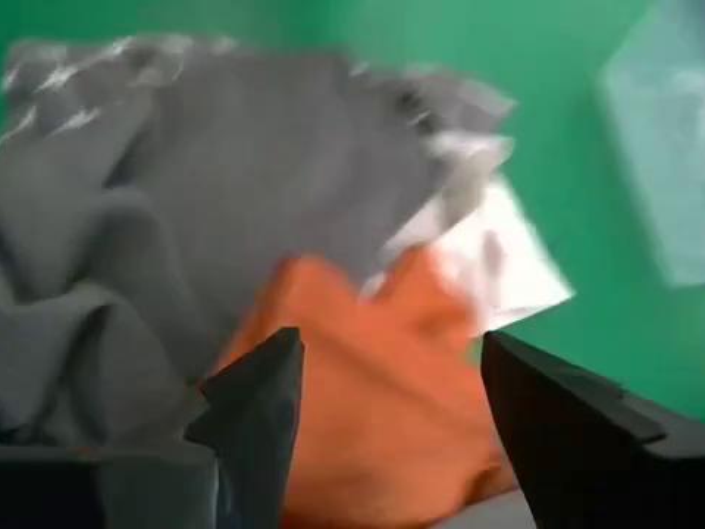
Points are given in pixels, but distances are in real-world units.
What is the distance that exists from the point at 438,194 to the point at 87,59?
0.680ft

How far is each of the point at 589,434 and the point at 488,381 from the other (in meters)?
0.036

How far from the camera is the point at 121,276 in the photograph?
0.601 ft

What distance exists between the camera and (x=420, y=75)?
297 mm

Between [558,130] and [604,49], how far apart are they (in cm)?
10.9

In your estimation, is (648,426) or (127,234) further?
(127,234)

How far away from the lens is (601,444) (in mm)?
65

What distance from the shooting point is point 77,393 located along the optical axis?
0.175m

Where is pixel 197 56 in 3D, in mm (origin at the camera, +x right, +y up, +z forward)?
(-83, 112, 255)

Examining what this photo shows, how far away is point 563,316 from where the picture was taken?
0.358 metres

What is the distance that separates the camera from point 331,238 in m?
0.212

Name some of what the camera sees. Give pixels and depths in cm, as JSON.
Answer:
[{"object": "orange towel", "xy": [363, 366], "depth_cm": 16.9}]

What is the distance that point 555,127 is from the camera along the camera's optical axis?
40.7 cm

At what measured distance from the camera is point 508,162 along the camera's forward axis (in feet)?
1.279

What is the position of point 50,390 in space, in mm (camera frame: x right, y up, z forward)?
(-109, -45, 170)

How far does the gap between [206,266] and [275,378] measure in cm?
12.9

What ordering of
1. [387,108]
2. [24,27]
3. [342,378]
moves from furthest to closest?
[24,27], [387,108], [342,378]

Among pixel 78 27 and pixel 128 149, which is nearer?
pixel 128 149
